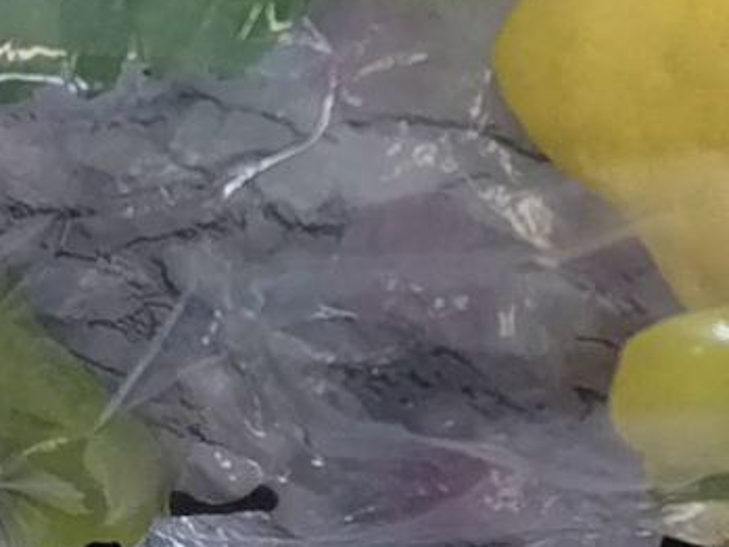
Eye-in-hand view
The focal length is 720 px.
What's the depth of pixel (103,514) in this frame? Give it in centimeters. Approximately 12 cm.
What's the depth of pixel (274,176) in this frame? Give it in centimeters. Approximately 13 cm.
What's the depth of pixel (562,147) in this frame? Give it in centimeters. Approximately 10 cm.
What's the depth of pixel (596,299) in this frame? Give it in centimeters. Approximately 12 cm.
What's the depth of pixel (694,161) in this frame? Give it in centimeters. Approximately 8 cm.
What's the depth of pixel (118,180) in this frame? Give it in centimeters. Approximately 13 cm.
